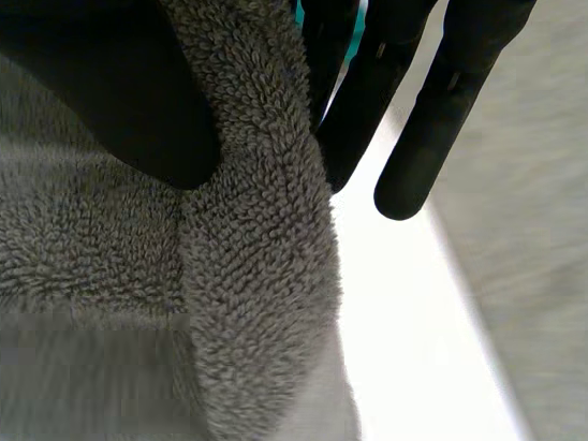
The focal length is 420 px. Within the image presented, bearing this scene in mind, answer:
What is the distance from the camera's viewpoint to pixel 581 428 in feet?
1.49

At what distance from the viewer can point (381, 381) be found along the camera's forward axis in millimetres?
319

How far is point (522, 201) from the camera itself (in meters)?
0.56

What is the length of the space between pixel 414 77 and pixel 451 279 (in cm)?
37.0

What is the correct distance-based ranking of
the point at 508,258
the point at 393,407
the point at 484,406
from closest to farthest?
1. the point at 393,407
2. the point at 484,406
3. the point at 508,258

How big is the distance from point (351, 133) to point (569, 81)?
22.36 inches

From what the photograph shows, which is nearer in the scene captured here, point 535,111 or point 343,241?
point 343,241

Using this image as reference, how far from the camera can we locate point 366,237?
42.3cm

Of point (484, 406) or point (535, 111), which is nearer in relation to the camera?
point (484, 406)

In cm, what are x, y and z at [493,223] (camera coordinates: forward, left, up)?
(57.6, -26.5, -0.4)

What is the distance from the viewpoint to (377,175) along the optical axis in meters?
0.54

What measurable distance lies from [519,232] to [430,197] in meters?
0.14

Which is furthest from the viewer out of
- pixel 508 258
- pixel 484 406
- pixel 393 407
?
pixel 508 258

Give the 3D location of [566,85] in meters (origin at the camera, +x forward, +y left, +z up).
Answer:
(0.561, -0.355, 0.177)

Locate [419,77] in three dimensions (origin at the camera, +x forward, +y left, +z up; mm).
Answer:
(733, -216, 247)

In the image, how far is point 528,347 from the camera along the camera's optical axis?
507mm

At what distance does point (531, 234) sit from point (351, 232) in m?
0.28

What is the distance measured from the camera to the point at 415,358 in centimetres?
37.6

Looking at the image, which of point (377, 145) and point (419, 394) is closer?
point (419, 394)

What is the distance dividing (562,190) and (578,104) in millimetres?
115

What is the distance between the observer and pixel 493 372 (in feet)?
1.67

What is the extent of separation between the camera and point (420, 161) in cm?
12.4

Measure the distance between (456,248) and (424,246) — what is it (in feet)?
0.28
